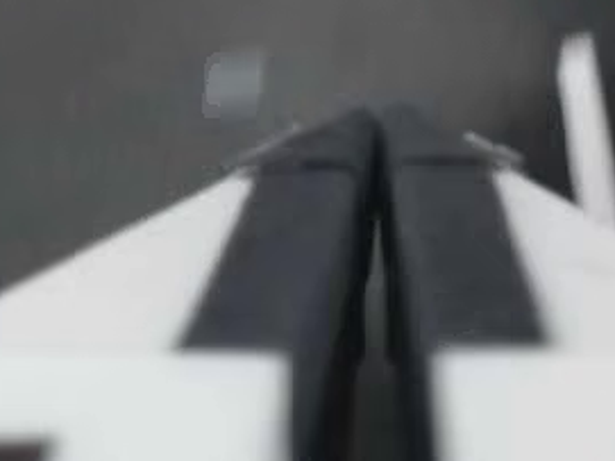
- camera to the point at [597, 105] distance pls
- ~40.4 centimeters
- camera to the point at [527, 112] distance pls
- ~41.1 centimeters
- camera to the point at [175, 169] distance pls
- ~43.2 centimeters
